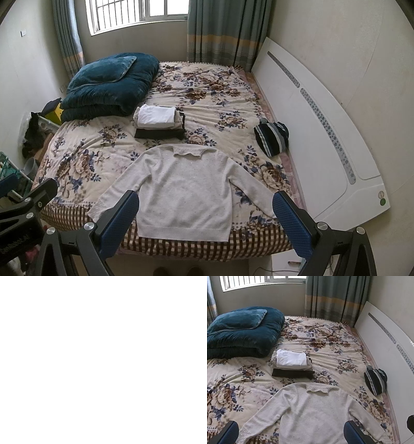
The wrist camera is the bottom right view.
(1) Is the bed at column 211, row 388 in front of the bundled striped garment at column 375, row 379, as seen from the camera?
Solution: Yes.
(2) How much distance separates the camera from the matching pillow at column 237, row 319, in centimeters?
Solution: It's 125.2 cm away.
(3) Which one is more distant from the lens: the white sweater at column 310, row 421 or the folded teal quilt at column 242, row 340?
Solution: Probably the folded teal quilt.
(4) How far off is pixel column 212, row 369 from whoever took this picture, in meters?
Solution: 0.980 m or so.
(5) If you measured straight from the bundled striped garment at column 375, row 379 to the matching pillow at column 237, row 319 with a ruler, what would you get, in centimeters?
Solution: My estimate is 152.9 cm.
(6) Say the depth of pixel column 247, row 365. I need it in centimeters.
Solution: Looks like 102.9 cm.
